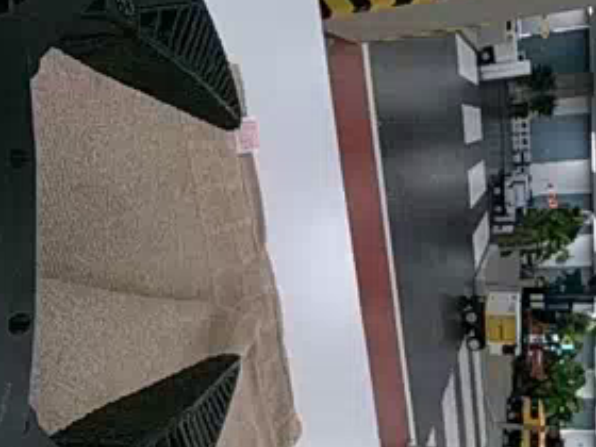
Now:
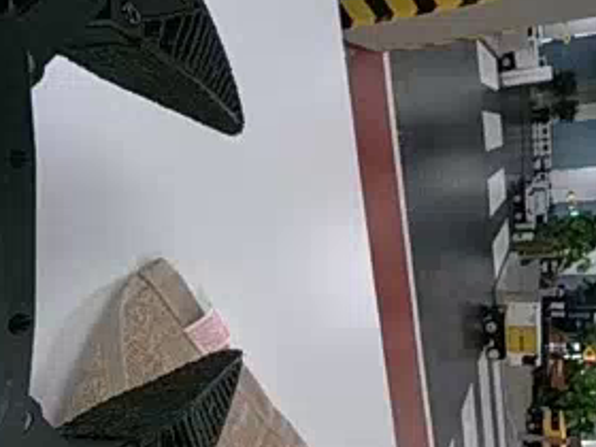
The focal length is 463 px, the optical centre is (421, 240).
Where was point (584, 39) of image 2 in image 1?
[562, 34]
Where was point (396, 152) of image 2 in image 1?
[376, 143]
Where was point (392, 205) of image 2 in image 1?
[372, 196]
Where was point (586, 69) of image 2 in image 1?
[564, 64]
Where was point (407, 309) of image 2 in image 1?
[388, 299]
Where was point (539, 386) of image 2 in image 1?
[518, 375]
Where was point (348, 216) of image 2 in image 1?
[328, 190]
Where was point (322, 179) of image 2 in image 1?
[304, 155]
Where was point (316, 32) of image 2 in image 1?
[297, 18]
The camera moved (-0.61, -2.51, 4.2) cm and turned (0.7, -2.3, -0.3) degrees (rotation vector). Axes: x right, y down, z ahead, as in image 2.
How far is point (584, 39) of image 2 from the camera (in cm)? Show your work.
In image 1: (562, 34)
Lens distortion: small
With the camera's turn undone = (562, 34) rotated by (-0.7, 2.3, 0.3) degrees = (583, 39)
Disparity in x = 583 − 584 = -1 px, too small to triangulate
Depth ≈ 1293.5 cm
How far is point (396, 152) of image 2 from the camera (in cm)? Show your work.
In image 1: (376, 143)
Lens distortion: small
With the camera's turn undone = (376, 143) rotated by (-0.7, 2.3, 0.3) degrees = (395, 149)
Disparity in y = 149 − 152 = -3 px, too small to triangulate
Depth ≈ 306.0 cm
